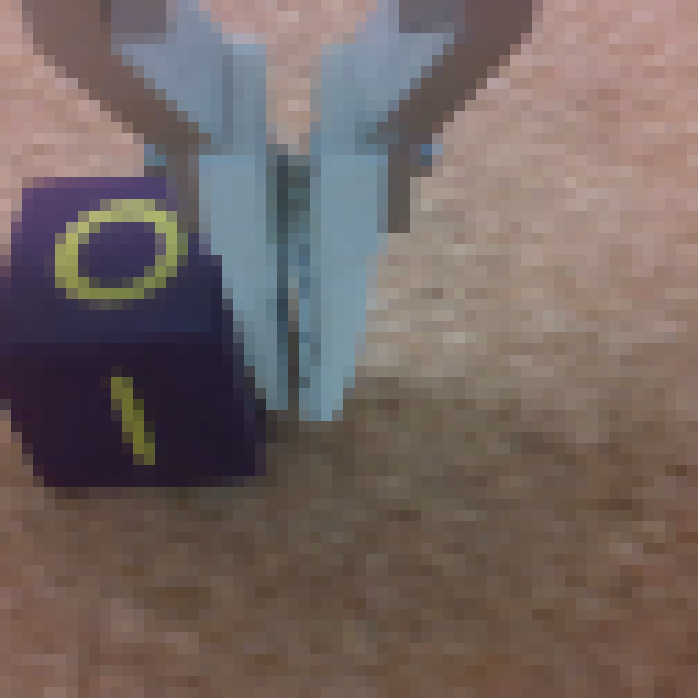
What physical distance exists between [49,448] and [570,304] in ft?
0.30

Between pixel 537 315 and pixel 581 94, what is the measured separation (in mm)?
63

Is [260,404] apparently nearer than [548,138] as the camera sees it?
Yes

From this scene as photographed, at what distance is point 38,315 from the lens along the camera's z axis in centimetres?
16.9

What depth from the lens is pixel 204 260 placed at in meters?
0.17

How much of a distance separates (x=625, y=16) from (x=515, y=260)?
81 mm

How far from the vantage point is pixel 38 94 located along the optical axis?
0.25m

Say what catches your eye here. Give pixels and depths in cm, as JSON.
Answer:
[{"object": "purple block", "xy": [105, 337], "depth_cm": 16.6}]

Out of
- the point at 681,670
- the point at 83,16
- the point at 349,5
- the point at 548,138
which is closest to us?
the point at 83,16

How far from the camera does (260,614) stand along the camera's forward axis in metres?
0.16

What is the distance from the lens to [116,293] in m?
0.17

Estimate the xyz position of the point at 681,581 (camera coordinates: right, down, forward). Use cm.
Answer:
(4.6, 3.3, 16.4)

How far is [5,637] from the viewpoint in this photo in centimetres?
16.2

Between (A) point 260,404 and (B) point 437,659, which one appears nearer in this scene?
(B) point 437,659

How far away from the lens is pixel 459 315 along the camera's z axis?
0.655 ft

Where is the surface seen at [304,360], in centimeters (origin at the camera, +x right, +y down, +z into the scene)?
(-0.7, 0.2, 17.5)

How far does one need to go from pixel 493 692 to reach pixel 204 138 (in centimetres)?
8.1

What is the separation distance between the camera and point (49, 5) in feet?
0.41
